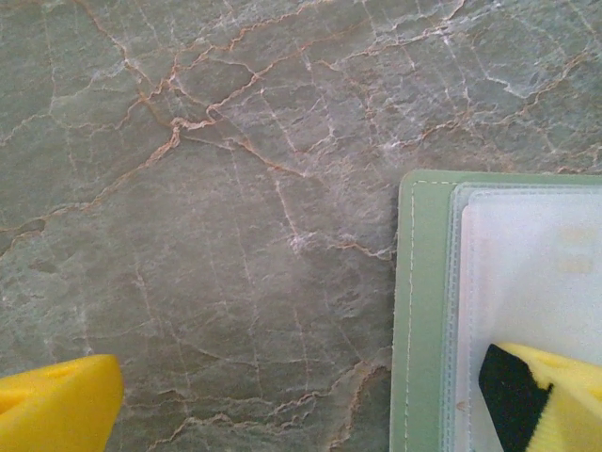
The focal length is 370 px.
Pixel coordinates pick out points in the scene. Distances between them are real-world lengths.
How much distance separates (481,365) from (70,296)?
12.4cm

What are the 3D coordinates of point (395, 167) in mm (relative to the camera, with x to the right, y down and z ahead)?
(29, -18, 110)

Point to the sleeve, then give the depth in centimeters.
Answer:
[527,273], 9.5 centimeters

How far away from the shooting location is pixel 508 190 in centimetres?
9.8

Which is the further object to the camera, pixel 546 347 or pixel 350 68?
pixel 350 68

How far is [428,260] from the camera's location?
10.2cm

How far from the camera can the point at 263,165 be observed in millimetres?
114

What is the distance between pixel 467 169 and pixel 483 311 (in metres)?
0.04

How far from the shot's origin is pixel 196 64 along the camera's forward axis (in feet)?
0.40

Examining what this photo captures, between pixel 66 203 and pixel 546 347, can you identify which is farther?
pixel 66 203

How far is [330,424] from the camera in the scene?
0.10 meters

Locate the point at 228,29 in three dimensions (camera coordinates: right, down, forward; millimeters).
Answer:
(-22, -64, 120)

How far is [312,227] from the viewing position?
4.36 inches

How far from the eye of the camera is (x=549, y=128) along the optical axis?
10.6 centimetres

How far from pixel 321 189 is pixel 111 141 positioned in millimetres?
71

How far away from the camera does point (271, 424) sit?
0.11 metres

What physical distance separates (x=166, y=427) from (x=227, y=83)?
10.7 centimetres
